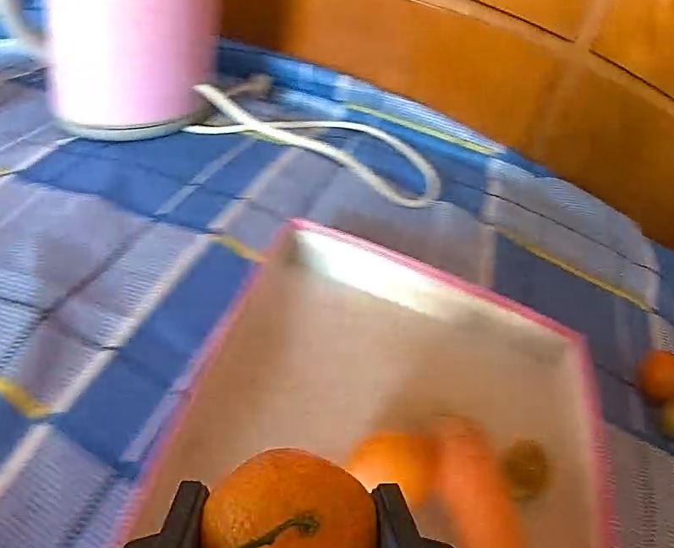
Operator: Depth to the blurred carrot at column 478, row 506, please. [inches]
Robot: 6.9 inches
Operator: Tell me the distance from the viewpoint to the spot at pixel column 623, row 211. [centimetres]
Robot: 52.9 centimetres
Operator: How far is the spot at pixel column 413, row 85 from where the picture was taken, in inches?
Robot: 20.6 inches
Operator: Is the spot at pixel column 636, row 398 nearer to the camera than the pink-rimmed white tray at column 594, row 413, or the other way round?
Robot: the pink-rimmed white tray at column 594, row 413
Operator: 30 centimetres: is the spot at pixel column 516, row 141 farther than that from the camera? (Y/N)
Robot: Y
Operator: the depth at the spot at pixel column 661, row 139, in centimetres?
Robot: 47.4 centimetres
